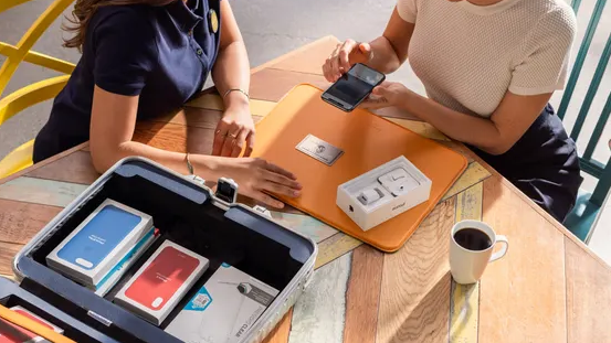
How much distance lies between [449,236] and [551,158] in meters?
0.51

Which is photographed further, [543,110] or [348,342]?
[543,110]

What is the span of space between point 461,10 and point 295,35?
1.57 m

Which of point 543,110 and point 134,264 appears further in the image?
point 543,110

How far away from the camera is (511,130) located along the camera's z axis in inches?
87.7

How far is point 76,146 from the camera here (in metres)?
2.13

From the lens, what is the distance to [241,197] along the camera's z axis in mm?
1973

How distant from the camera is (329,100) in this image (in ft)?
7.04

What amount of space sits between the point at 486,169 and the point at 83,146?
77cm

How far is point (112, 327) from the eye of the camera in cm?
164

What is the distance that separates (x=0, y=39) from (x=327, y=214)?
76.0 inches

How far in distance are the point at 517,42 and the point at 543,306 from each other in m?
0.56

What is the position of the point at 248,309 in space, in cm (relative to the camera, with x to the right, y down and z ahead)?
(-9, 22, 173)

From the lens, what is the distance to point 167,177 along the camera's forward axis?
184cm

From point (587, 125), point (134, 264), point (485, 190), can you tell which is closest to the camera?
point (134, 264)

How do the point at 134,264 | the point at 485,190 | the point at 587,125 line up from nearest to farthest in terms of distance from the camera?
the point at 134,264 < the point at 485,190 < the point at 587,125

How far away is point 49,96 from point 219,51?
45 cm

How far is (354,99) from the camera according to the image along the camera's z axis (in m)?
2.14

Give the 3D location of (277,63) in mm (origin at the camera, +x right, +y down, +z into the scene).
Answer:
(-59, -231, 2347)

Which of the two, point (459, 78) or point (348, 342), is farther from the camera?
point (459, 78)

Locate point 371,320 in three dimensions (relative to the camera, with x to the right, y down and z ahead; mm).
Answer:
(108, 243, 1803)

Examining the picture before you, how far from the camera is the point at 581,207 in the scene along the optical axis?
249cm

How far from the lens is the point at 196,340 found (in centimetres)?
166
